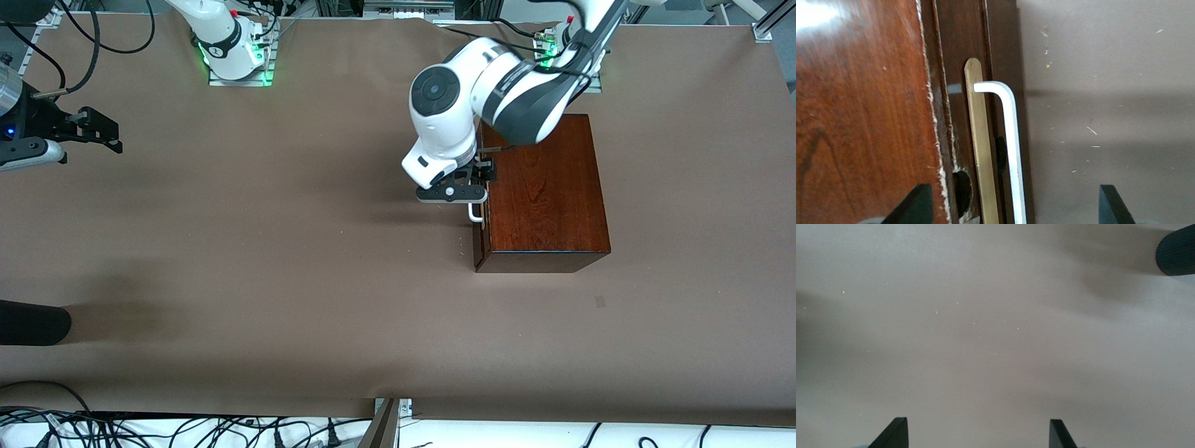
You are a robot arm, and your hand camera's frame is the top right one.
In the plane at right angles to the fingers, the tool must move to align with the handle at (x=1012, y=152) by 0.6cm to the left and 0.4cm up.
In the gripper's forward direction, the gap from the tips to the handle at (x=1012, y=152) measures 7.0cm.
